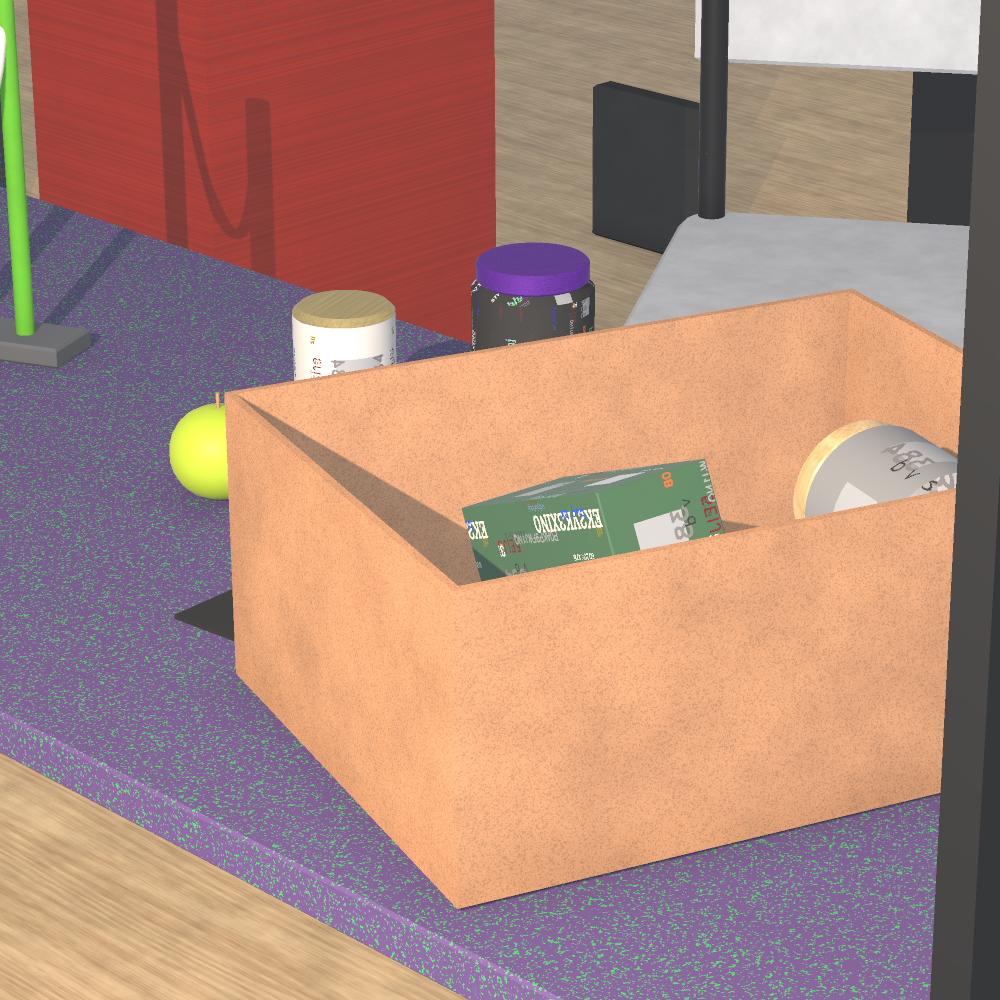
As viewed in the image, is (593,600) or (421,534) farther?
(421,534)

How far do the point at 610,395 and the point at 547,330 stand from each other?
31.6 cm

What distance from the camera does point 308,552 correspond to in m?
1.68

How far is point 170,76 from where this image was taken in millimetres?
3031

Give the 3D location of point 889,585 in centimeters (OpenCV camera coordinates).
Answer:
(19.7, 4.3, 162.4)

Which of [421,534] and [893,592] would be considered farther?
[421,534]

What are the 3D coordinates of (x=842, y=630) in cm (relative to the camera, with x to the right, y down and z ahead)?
(17.2, 6.6, 162.1)

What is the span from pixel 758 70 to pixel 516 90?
1.451ft

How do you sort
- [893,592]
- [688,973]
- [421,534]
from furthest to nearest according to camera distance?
[421,534]
[893,592]
[688,973]

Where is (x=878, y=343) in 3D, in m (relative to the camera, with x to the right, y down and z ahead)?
(0.223, -0.092, 1.895)

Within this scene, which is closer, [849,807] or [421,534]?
[849,807]

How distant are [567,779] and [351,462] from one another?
30.1 centimetres

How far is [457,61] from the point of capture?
322.0 cm

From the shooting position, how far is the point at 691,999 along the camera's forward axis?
1.50 meters

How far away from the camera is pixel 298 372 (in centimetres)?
205.8

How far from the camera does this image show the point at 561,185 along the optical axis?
5.00m

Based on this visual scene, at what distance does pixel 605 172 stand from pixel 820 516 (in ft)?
10.35

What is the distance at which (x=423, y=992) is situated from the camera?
2776mm

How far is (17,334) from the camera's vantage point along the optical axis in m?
2.33

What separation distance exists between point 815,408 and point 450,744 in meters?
0.47

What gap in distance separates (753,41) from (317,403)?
1.54 m

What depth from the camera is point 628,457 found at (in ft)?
6.19

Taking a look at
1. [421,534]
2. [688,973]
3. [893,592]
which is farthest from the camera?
[421,534]
